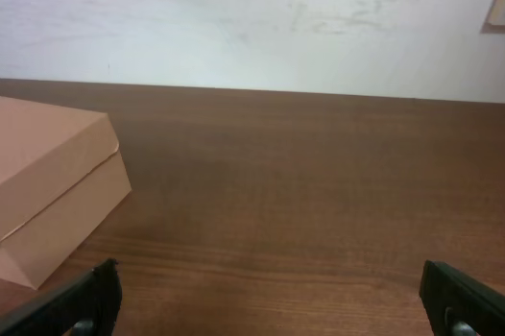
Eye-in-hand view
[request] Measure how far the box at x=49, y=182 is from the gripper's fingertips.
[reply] The gap between the jaw tips and the box at x=49, y=182 is about 24.1 cm.
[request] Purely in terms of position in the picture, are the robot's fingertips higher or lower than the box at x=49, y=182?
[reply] In the picture, the robot's fingertips appear lower than the box at x=49, y=182.
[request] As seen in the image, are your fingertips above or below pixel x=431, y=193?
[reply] In the image, the fingertips are below pixel x=431, y=193.
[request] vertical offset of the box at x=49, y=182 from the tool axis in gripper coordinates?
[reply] For the arm to point straight at the box at x=49, y=182, its up/down shift in the gripper frame is 4.8 cm down.
